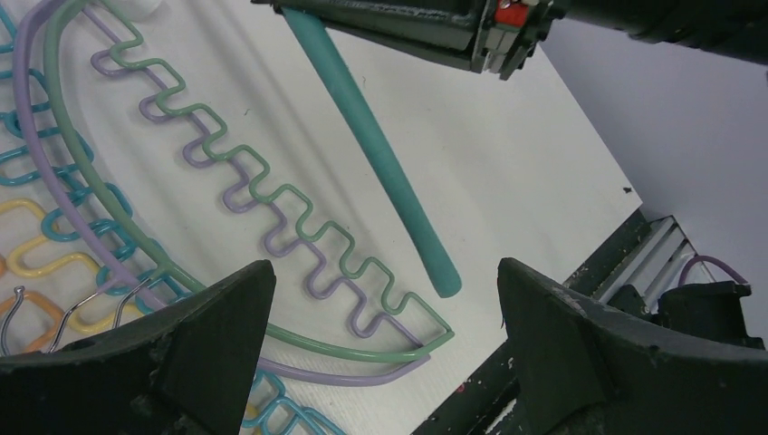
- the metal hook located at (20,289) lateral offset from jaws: left: 220 millimetres
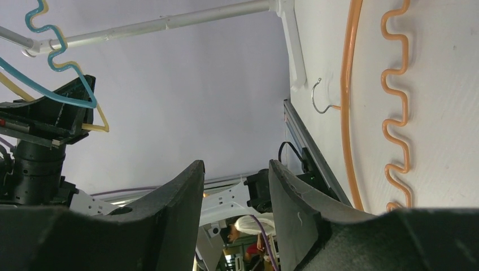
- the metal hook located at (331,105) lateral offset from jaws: right: 136 millimetres
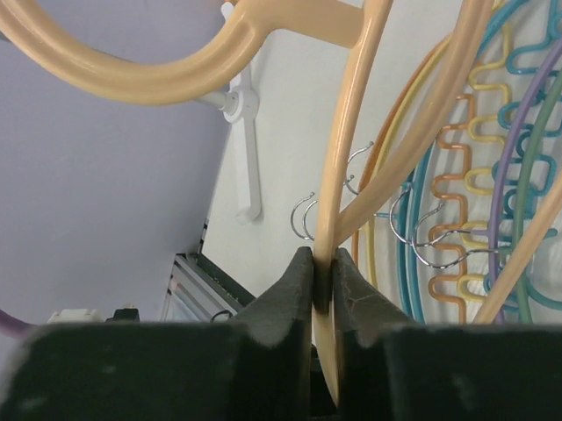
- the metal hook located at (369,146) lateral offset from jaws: right: 48 millimetres
